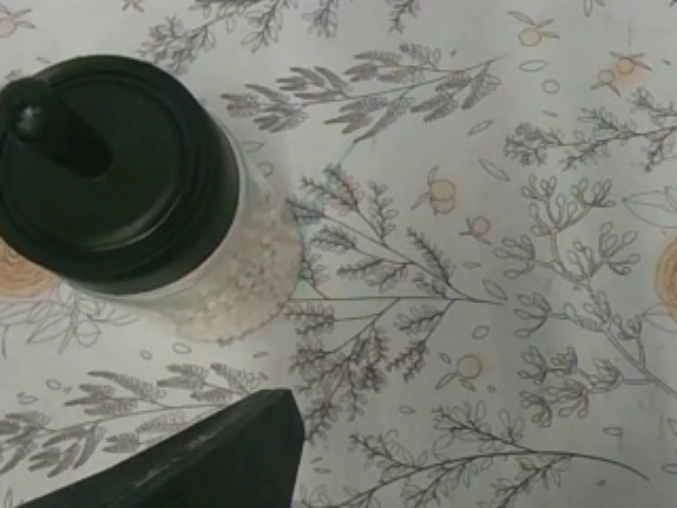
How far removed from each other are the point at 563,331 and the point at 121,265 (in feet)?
0.531

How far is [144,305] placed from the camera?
293mm

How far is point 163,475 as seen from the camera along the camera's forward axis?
0.110 m

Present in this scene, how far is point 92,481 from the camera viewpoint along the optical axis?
11.2 centimetres

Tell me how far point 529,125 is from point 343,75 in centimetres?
7.7

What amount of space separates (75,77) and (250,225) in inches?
2.44

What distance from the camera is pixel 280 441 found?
0.147 m

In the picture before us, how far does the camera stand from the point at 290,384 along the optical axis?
0.351 metres

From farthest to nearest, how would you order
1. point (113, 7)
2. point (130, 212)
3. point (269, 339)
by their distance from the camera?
point (113, 7) → point (269, 339) → point (130, 212)

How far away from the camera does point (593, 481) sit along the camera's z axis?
323 mm

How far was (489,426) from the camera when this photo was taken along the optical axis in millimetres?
335

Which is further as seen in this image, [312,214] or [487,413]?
[312,214]

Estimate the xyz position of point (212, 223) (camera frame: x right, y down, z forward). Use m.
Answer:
(-0.033, -0.008, 0.268)

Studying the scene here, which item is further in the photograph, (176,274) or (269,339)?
(269,339)

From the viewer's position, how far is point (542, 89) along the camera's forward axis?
36.2 cm

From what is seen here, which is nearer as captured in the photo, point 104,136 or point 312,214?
point 104,136

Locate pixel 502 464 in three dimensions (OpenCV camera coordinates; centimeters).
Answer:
(6.0, 7.8, 33.1)

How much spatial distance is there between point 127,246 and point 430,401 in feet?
0.436

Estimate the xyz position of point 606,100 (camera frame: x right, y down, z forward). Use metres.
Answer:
(0.107, -0.062, 0.357)

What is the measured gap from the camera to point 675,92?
353mm

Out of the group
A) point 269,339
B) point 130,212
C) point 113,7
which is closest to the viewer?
point 130,212

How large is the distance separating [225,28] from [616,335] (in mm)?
198

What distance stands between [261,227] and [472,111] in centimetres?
11.0
